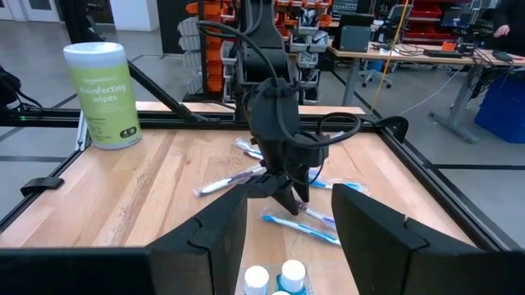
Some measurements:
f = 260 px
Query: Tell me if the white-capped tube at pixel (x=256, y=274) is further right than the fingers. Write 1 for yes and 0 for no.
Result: 0
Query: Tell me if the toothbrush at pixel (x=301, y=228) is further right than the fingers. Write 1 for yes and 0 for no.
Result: 1
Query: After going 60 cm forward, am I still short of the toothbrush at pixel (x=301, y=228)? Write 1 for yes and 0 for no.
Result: 0
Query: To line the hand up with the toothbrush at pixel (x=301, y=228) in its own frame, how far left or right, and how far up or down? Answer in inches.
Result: The gripper should go 1.9 in right and 8.2 in down.
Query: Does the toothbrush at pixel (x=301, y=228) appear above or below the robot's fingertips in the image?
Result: The toothbrush at pixel (x=301, y=228) appears below the robot's fingertips in the image.
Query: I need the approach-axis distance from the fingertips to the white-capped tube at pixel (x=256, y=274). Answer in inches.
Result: 3.8 in ahead.
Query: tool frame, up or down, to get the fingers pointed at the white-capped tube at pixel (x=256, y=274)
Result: You'd move down.
